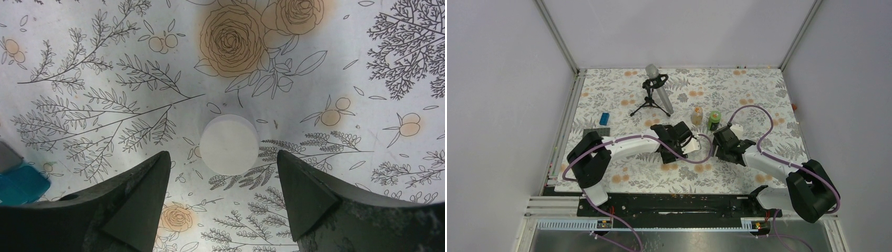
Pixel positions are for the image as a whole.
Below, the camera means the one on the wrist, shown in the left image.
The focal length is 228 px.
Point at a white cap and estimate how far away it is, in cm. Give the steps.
Location: (229, 144)
Opposite edges: (199, 144), (259, 144)
Size in the image = 259 − 199 = 60 px
Physical size ≈ 3.8 cm
Depth = focal length × physical size ÷ size in the image = 228 × 3.8 ÷ 60 = 14.4 cm
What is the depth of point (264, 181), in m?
0.163
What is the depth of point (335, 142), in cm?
14.7
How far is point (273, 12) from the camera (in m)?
0.129
